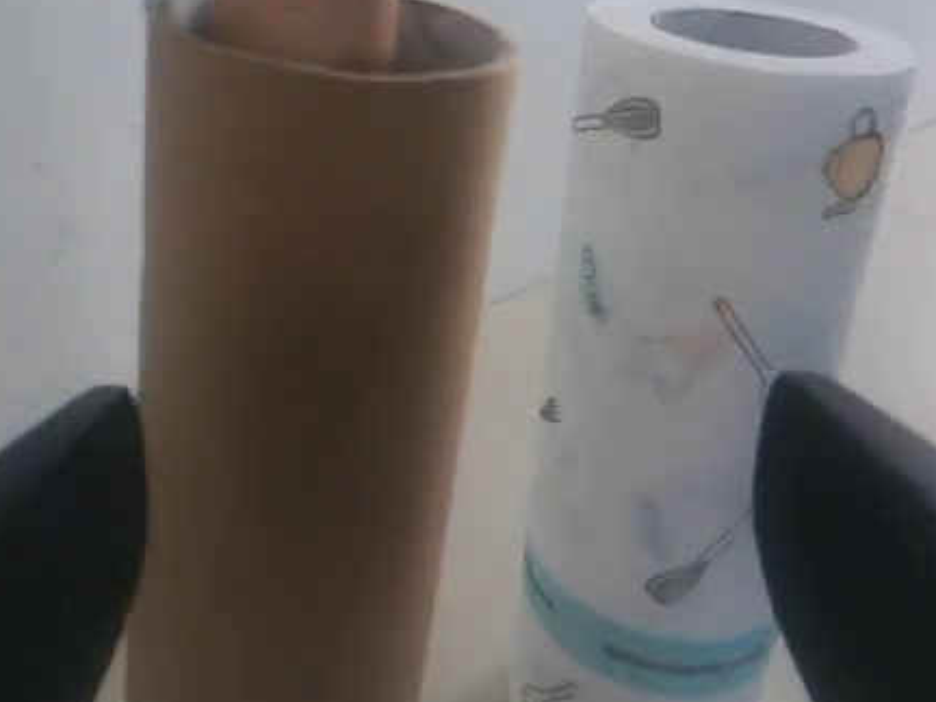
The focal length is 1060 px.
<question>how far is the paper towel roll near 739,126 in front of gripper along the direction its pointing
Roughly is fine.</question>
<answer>13 centimetres.</answer>
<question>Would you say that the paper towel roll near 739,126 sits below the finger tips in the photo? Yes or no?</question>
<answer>No.</answer>
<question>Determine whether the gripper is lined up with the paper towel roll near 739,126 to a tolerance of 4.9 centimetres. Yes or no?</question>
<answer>No.</answer>
